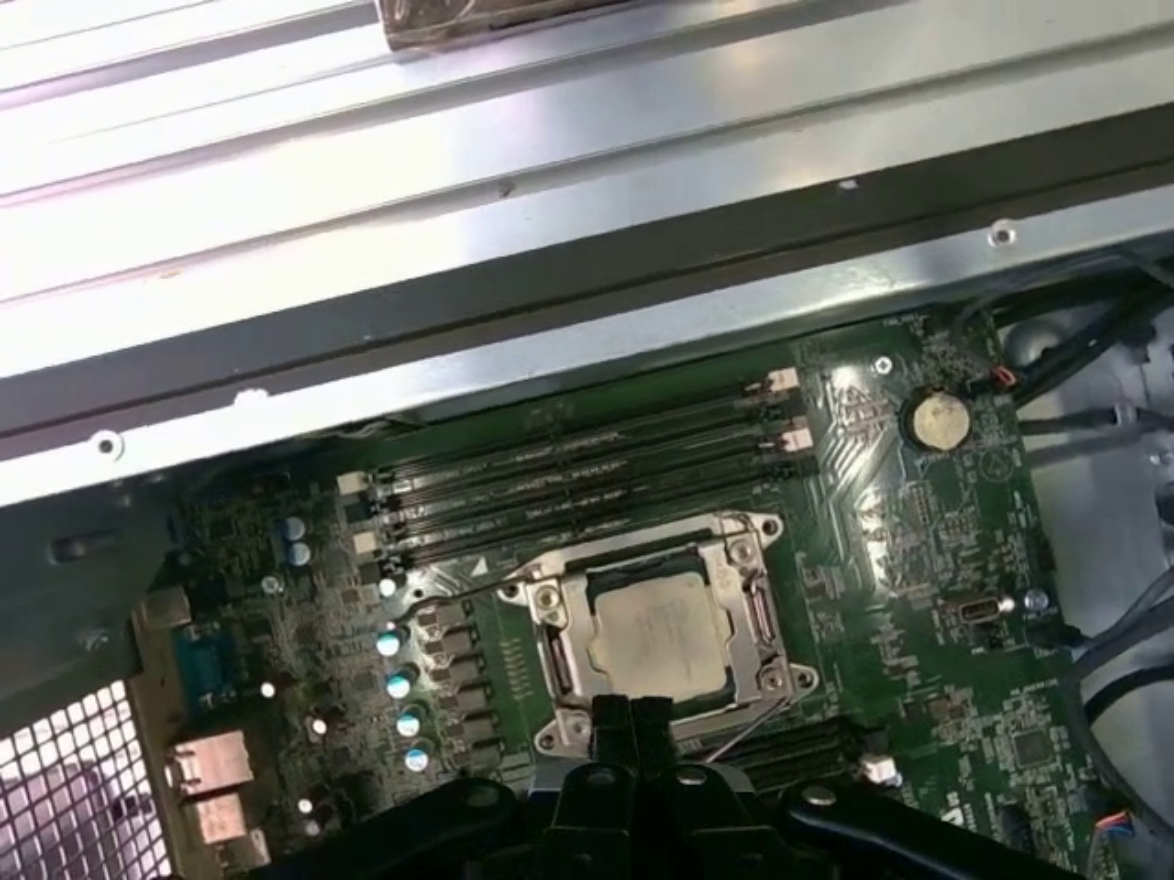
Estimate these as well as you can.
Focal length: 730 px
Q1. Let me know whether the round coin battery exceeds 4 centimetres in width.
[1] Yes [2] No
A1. [2] No

